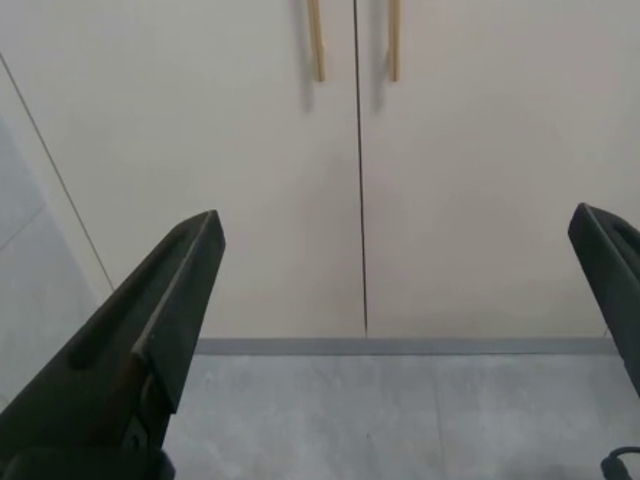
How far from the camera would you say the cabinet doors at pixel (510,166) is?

Approx. 577 mm

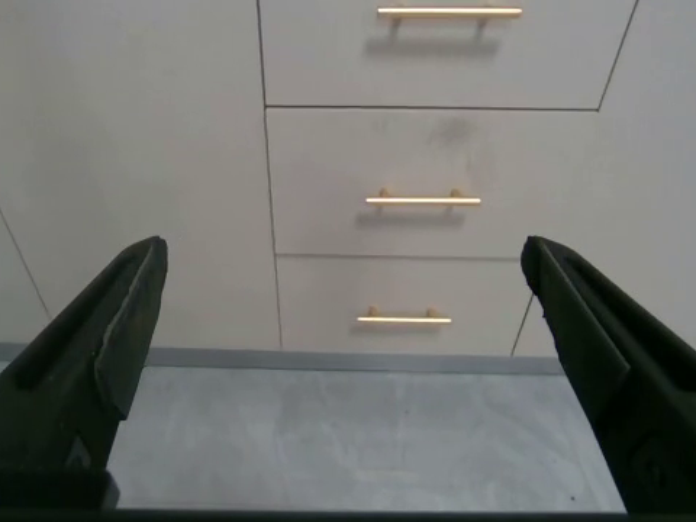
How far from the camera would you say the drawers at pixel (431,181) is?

Approx. 622 mm

